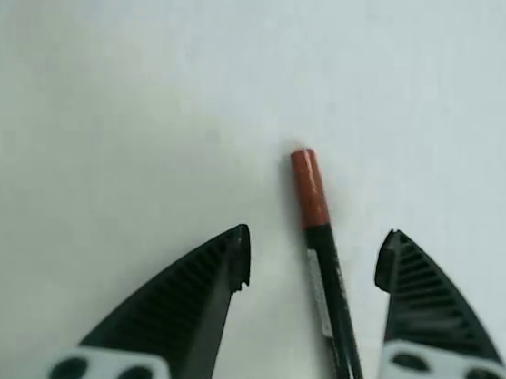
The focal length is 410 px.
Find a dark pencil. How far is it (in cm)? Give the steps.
Location: (324, 267)
Opposite edges: (311, 274), (340, 268)
Apparent span = sqrt((340 - 311)^2 + (274 - 268)^2) = 30 px
Physical span: about 1.0 cm
Depth = focal length * physical span / apparent span = 410 * 1.0 / 30 = 13.7 cm
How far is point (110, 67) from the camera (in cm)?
14.0
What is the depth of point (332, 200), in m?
0.15
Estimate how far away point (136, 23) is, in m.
0.14
